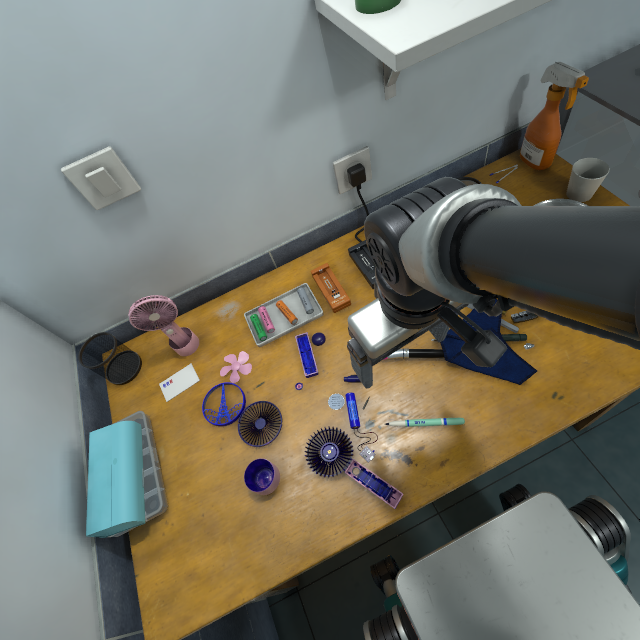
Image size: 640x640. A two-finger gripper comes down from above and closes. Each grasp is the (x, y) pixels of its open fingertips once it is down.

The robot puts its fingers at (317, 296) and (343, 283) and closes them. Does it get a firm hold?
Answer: Yes

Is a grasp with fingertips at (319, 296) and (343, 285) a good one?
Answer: Yes

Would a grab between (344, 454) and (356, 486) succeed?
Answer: No

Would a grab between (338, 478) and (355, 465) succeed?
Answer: No

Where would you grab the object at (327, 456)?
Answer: [[327, 481], [353, 436]]

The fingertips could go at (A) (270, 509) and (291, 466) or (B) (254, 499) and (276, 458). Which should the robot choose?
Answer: B

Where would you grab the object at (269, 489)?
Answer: [[253, 498], [274, 457]]

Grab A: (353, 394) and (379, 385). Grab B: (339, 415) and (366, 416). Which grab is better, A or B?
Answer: B

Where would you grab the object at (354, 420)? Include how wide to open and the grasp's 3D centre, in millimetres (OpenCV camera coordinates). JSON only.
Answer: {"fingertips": [[342, 416], [365, 412]], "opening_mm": 42, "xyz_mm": [63, 177, 742]}

